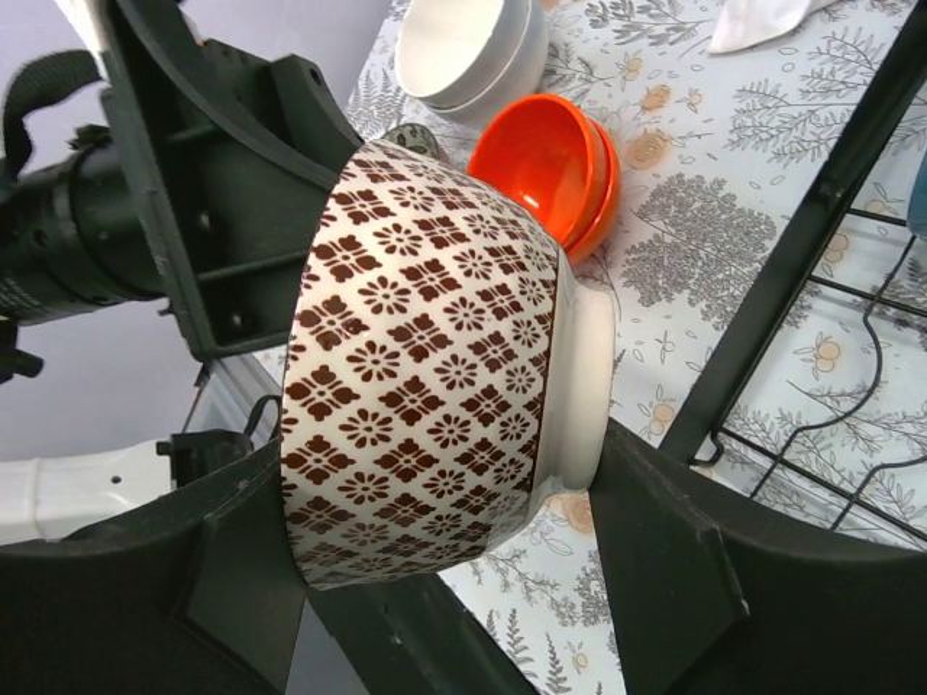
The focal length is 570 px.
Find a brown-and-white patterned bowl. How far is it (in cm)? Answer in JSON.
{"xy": [449, 377], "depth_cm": 10.5}
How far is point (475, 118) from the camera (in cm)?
44.7
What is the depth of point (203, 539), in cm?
7.4
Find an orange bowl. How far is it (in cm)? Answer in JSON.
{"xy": [539, 151], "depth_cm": 39.6}
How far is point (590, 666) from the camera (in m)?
0.346
